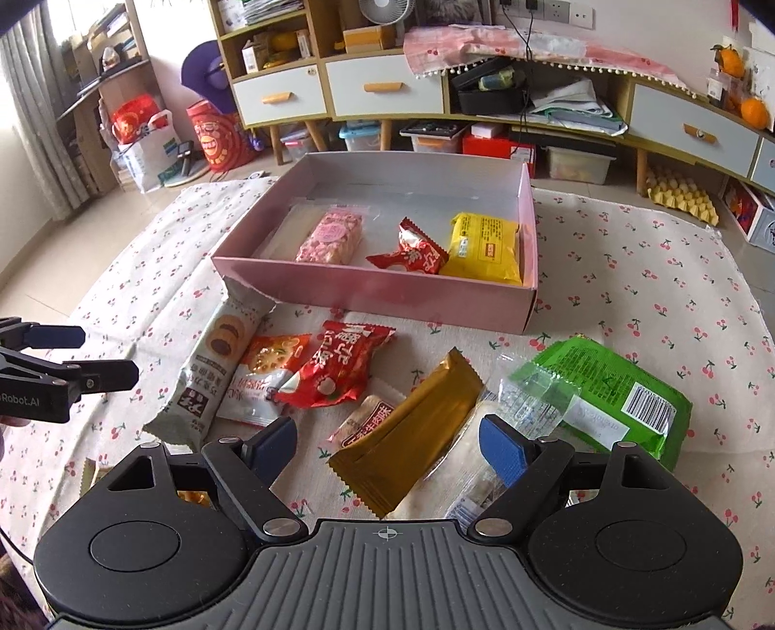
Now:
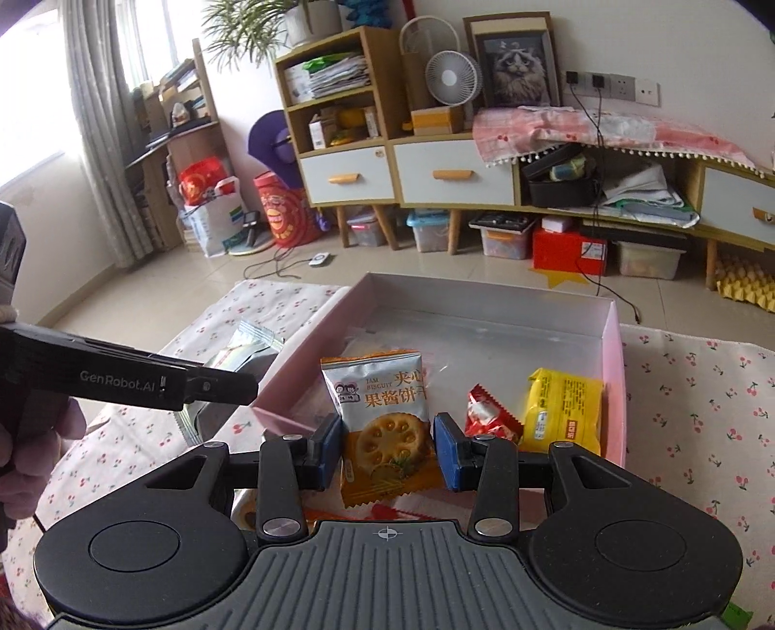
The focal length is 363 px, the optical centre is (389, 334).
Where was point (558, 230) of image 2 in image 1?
[487, 136]
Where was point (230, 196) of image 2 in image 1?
[163, 129]
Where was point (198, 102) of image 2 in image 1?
[128, 44]
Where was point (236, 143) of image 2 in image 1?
[167, 78]
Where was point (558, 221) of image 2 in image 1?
[487, 128]
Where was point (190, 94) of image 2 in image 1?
[119, 37]
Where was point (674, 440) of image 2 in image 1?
[589, 271]
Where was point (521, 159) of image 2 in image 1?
[450, 71]
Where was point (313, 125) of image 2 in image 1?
[246, 50]
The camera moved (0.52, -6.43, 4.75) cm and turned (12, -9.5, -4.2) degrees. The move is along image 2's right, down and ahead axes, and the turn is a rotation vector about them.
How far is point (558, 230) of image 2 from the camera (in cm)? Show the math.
Same point in image 1: (487, 136)
Lens distortion: too large to triangulate
Depth ≈ 91.4 cm
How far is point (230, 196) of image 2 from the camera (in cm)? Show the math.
Same point in image 1: (163, 129)
Lens distortion: too large to triangulate
Depth ≈ 154.5 cm
